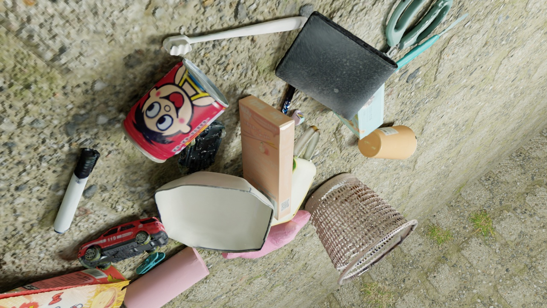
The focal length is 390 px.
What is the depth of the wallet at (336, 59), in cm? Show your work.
Endpoints: (293, 41), (374, 92)
True span: about 11.7 cm
Span in pixels = sqrt((374 - 293)^2 + (92 - 41)^2) = 96 px
Distance = focal length * true span / span in pixels = 390 * 11.7 / 96 = 47.5 cm
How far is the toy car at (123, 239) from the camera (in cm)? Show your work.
Endpoints: (78, 258), (164, 229)
True span: about 12.9 cm
Span in pixels = sqrt((164 - 78)^2 + (258 - 229)^2) = 91 px
Distance = focal length * true span / span in pixels = 390 * 12.9 / 91 = 55.3 cm
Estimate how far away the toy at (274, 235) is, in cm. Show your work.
Endpoints: (226, 258), (309, 213)
True span: about 19.3 cm
Span in pixels = sqrt((309 - 226)^2 + (258 - 213)^2) = 94 px
Distance = focal length * true span / span in pixels = 390 * 19.3 / 94 = 80.1 cm
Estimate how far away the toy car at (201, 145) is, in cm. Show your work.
Endpoints: (180, 170), (225, 127)
True span: about 7.9 cm
Span in pixels = sqrt((225 - 180)^2 + (170 - 127)^2) = 62 px
Distance = focal length * true span / span in pixels = 390 * 7.9 / 62 = 49.7 cm
